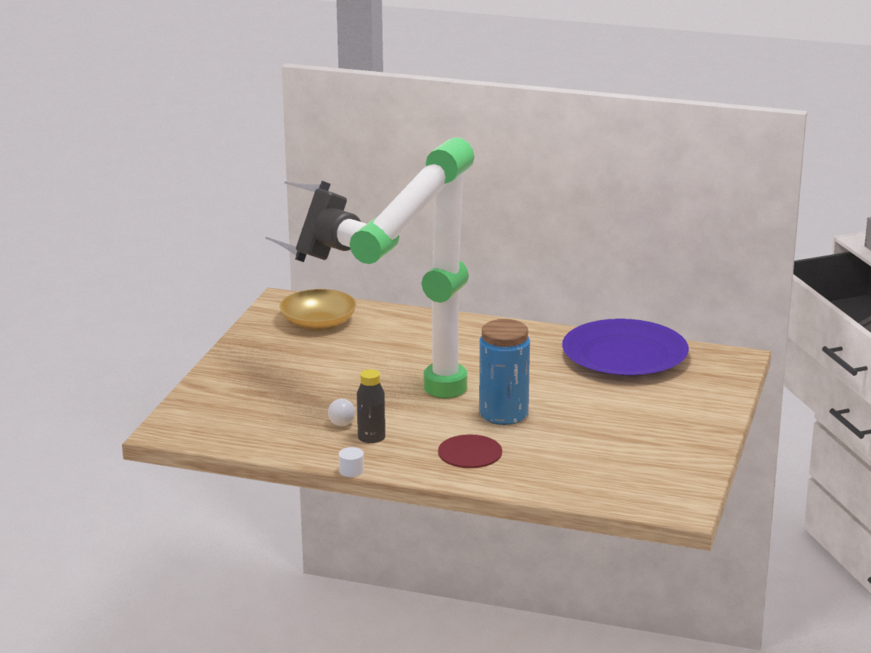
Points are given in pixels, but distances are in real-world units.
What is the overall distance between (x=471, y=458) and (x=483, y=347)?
0.179 m

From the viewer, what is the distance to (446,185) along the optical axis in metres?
2.869

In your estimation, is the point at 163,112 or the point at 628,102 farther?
the point at 163,112

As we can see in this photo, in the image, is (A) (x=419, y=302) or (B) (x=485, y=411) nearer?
(B) (x=485, y=411)

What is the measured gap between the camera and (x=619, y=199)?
3290 mm

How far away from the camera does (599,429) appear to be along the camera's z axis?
292.6 centimetres

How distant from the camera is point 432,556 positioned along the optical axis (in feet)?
12.247

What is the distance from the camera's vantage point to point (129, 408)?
449.8cm

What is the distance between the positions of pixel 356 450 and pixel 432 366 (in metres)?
0.276

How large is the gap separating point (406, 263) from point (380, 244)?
2.142 feet

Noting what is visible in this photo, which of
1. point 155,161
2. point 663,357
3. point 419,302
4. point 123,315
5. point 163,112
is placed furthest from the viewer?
point 163,112

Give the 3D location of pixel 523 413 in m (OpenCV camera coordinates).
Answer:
(0.139, 0.136, 2.939)

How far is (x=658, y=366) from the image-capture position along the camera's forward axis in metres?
3.098

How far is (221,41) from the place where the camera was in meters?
7.159

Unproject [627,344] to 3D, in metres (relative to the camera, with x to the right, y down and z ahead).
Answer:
(0.327, 0.030, 3.185)

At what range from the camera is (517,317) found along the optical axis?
3449 mm

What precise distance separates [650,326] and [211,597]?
1.133 metres
